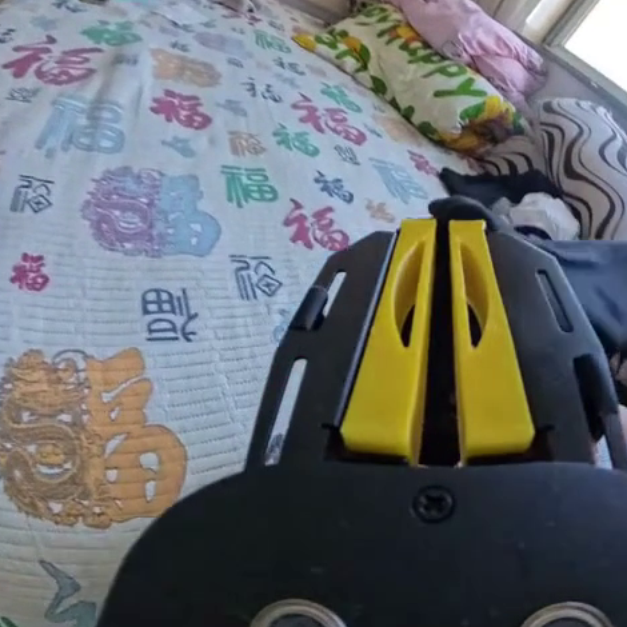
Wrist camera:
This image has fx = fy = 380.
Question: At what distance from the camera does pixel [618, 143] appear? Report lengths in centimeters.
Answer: 83.6 cm

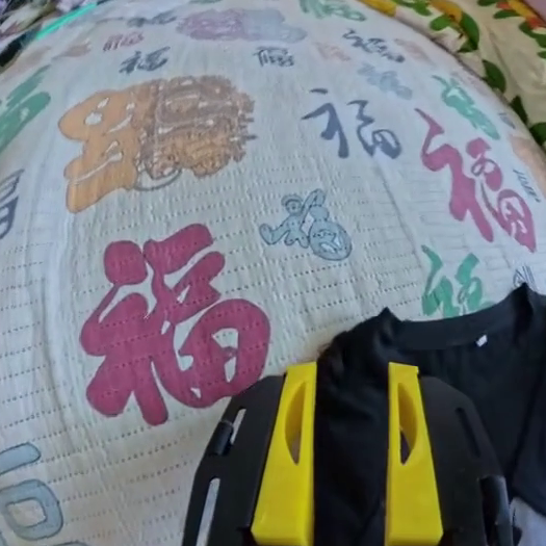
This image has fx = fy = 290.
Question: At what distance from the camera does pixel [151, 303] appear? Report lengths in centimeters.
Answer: 20.2 cm

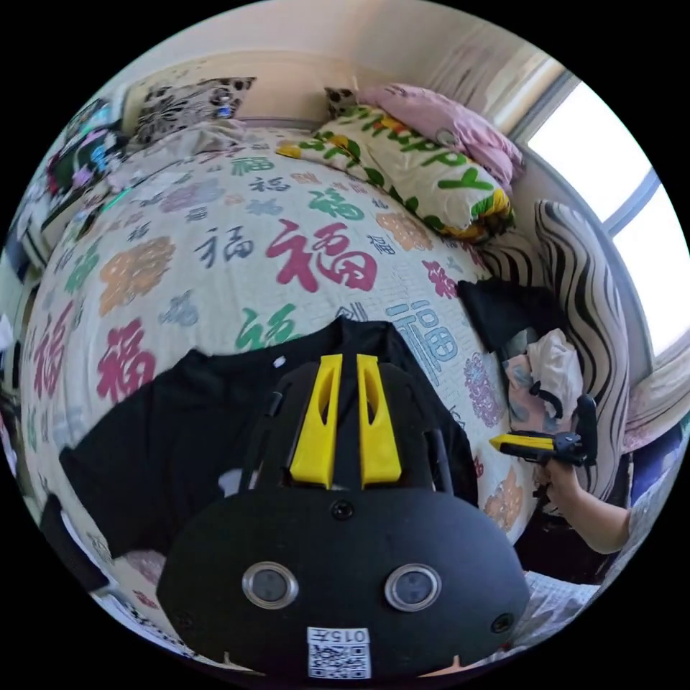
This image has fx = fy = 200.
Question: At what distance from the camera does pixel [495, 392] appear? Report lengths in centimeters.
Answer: 41.5 cm

